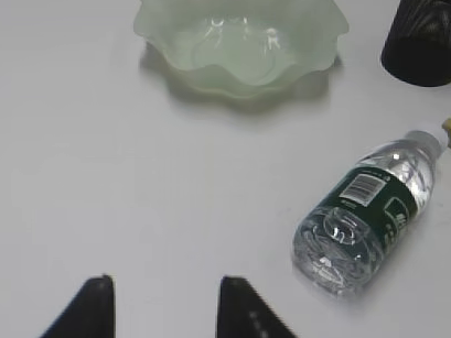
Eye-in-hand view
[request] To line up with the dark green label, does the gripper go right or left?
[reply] right
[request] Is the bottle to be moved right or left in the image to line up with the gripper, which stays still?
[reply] left
